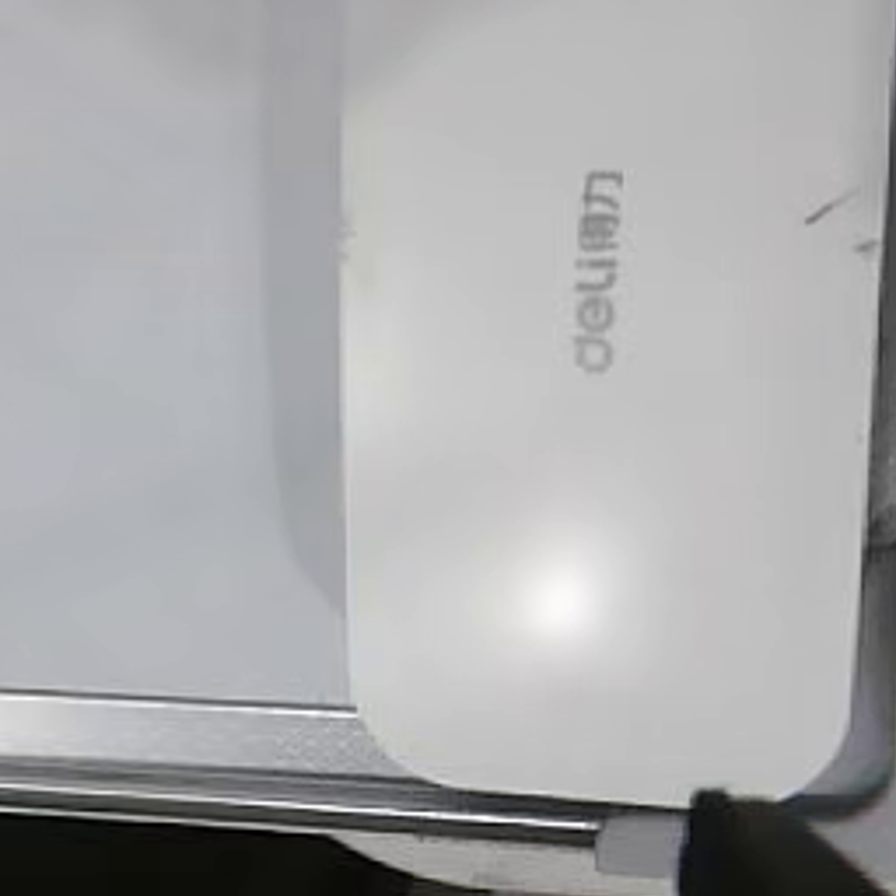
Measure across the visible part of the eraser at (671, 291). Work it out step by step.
True span ~ 6.0 cm
Edge pixels: (340, 288), (875, 293)
Span in pixels = sqrt((875 - 340)**2 + (293 - 288)**2) = 535 px
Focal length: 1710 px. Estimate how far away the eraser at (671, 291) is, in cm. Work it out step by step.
Depth = focal length * true span / span in pixels = 1710 * 6.0 / 535 = 19.2 cm
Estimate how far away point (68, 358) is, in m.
0.249
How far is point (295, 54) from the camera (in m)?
0.232
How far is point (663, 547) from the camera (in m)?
0.202
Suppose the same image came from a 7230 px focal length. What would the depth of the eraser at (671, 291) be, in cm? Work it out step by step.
Depth = focal length * true span / span in pixels = 7230 * 6.0 / 535 = 81.1 cm
